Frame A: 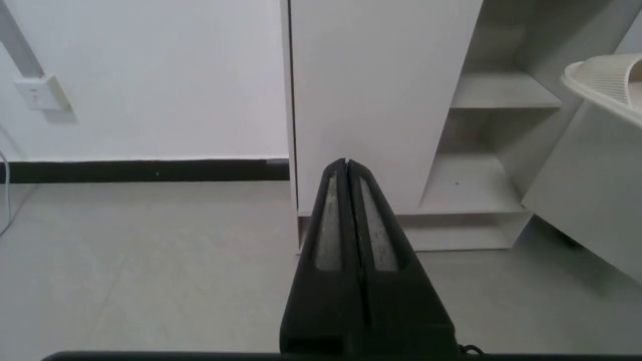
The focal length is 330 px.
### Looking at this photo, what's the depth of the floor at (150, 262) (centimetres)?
77.8cm

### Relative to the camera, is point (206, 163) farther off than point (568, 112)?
yes

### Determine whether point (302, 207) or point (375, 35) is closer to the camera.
point (375, 35)

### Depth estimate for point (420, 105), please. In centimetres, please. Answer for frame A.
54.2cm

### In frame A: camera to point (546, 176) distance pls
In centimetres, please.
65.9cm

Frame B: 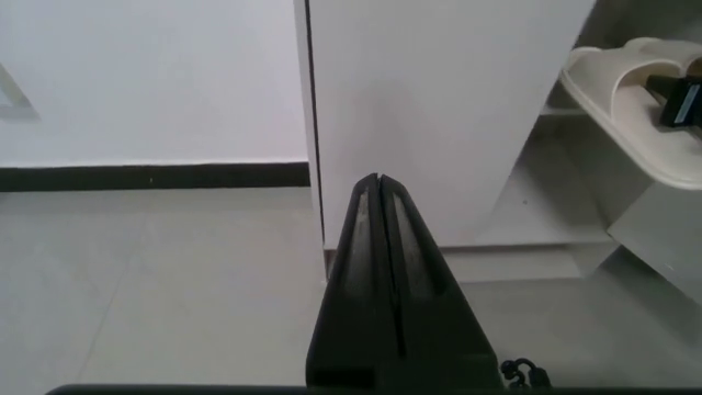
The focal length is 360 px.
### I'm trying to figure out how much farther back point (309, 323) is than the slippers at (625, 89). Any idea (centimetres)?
26.4cm

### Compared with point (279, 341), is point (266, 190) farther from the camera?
yes

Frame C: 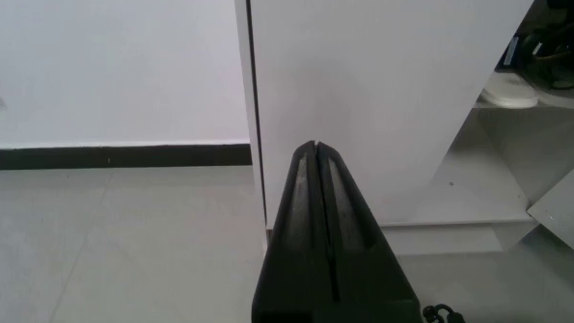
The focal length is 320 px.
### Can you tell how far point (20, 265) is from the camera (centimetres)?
66.1cm

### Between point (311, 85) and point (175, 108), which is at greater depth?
point (175, 108)

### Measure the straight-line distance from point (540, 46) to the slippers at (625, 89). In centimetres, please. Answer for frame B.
14.1cm

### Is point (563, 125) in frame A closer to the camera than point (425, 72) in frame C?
no

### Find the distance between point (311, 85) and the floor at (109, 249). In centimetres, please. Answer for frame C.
60.9cm

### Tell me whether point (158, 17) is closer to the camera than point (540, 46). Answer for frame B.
no

